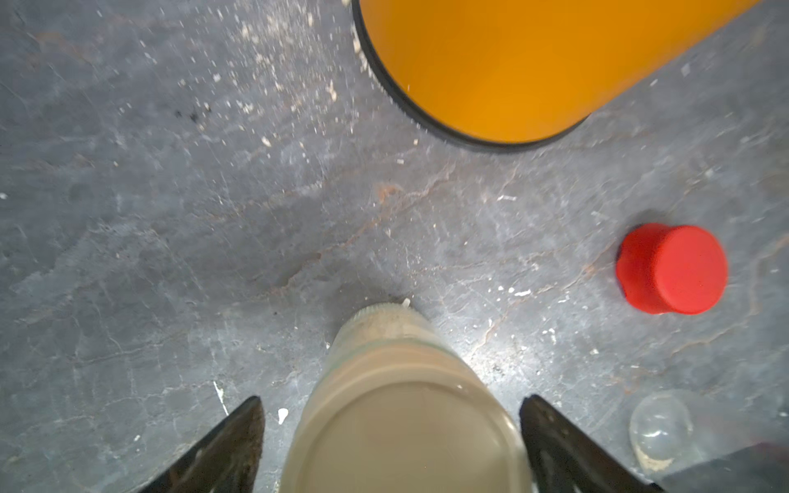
(1) What up/down adjustment of the end effector, in its own frame, centers it on the yellow bin at (499,72)? [cm]
Solution: 10 cm up.
(2) Tell me which way, left or right, the TCP should go for the red cap.
Solution: Right.
(3) How far must the arm move sideways so the gripper is aligned with the yellow bin at (499,72)? [cm]
Solution: 6 cm right.
(4) What is the forward (approach-axis) distance from the jaw tips to the red cap? [cm]
Solution: 12 cm.
